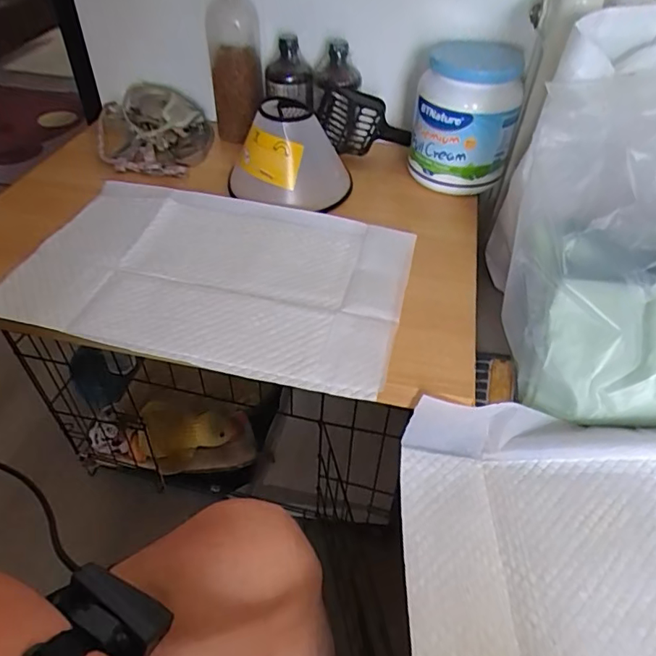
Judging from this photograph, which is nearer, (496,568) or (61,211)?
(496,568)

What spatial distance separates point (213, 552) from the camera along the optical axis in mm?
390

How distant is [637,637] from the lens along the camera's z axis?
0.405 metres

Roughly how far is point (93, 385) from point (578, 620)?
0.921m

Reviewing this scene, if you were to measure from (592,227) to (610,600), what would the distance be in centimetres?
32.7

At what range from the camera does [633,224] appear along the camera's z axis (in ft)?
1.594

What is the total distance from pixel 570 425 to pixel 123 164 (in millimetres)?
691

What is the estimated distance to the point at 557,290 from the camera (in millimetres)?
525

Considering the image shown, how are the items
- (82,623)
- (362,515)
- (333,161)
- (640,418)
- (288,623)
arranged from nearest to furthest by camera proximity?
(82,623), (288,623), (640,418), (333,161), (362,515)

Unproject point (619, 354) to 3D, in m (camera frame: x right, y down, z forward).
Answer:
(0.295, 0.027, 0.520)

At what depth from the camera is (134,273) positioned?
0.590 meters

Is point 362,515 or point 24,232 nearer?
point 24,232

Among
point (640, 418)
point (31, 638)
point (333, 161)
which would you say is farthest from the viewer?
point (333, 161)

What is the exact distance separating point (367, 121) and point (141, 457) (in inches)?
26.57

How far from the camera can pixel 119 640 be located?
322 millimetres

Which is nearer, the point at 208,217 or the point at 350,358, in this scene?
the point at 350,358

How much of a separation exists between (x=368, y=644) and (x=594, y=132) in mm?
622

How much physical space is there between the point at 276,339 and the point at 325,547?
47.1 centimetres

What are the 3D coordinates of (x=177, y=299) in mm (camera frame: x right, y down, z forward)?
(-165, -31, 563)

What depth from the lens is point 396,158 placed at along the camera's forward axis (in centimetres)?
82.2

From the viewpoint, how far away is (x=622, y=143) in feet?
1.530

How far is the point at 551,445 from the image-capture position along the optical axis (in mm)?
524

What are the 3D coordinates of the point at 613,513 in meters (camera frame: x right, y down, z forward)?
(0.264, 0.172, 0.475)
